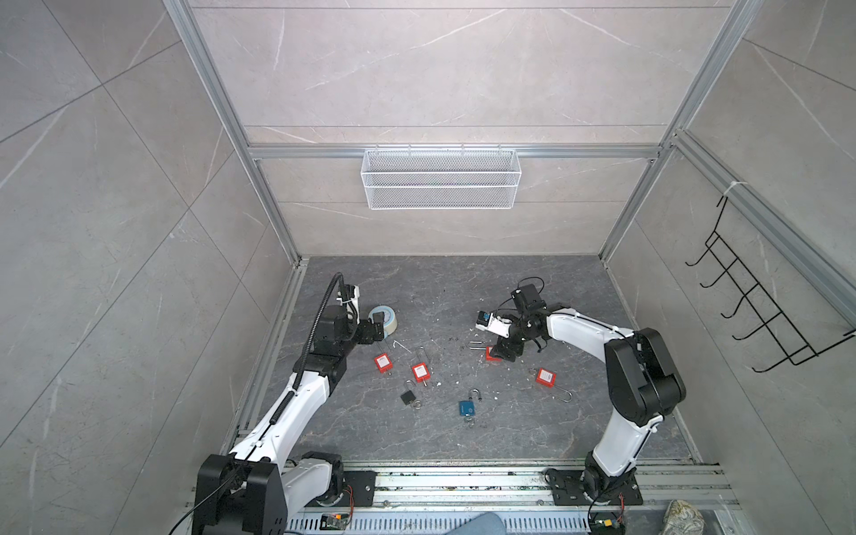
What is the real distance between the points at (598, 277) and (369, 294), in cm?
82.2
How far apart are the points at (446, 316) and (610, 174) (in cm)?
68.2
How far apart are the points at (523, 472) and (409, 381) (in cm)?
36.5
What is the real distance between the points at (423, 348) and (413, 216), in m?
0.462
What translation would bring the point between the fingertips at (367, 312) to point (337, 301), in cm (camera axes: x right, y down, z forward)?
-4.2, -3.7, -12.2
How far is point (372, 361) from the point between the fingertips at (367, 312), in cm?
18.2
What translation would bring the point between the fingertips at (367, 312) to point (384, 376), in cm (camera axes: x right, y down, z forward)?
3.3, 18.8, 7.4
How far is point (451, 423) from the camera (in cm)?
84.9
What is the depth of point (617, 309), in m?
1.087
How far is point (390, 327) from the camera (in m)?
0.985
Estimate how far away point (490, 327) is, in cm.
86.3
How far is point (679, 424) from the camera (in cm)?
89.5
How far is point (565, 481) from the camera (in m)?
0.753
